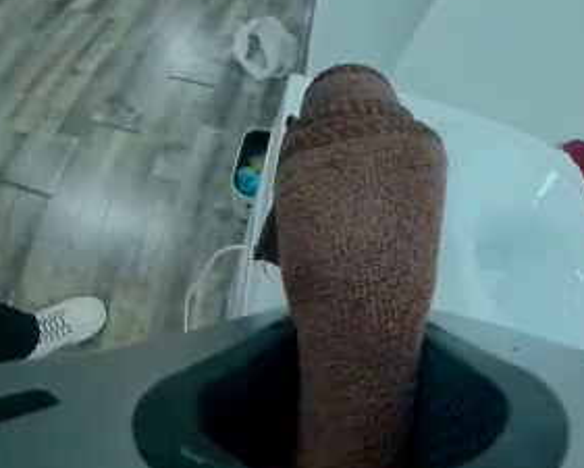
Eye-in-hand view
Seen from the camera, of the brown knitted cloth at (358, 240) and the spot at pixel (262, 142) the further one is the spot at pixel (262, 142).
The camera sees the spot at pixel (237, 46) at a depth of 125.5 centimeters.
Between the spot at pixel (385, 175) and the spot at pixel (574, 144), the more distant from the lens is the spot at pixel (574, 144).
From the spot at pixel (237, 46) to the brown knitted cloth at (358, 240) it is 146.5 centimeters.
